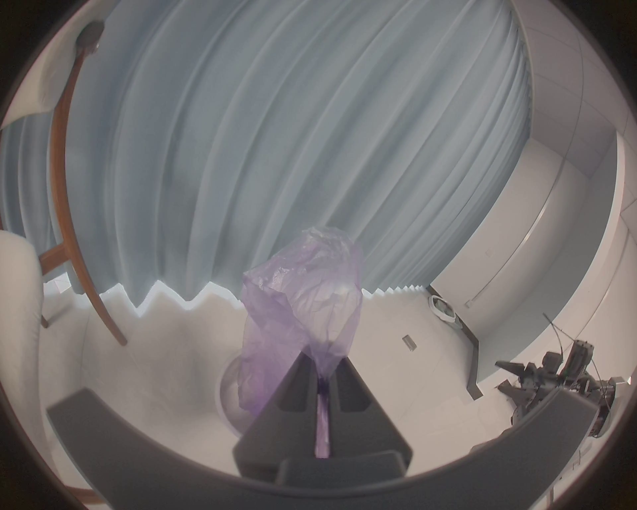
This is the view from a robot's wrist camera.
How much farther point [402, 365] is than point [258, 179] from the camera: 39.9 centimeters.
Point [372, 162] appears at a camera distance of 56.3 centimeters.
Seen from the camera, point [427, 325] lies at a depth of 132.3 centimeters.
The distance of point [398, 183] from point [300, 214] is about 44.6 centimeters.
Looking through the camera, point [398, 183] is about 66.4 centimeters away.
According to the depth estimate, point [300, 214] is 57.3 centimeters from the camera.
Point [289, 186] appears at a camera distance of 43.5 centimeters.
